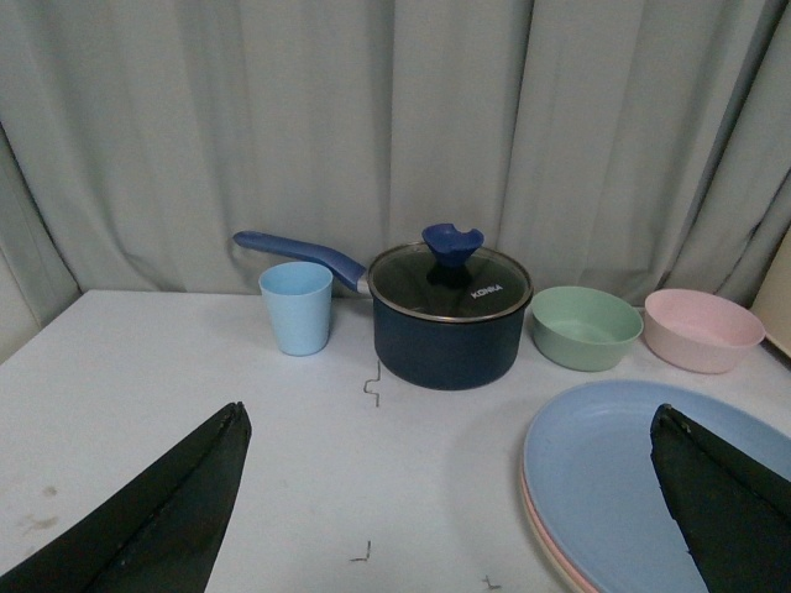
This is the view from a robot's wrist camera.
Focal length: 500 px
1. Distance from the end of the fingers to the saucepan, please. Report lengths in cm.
36.0 centimeters
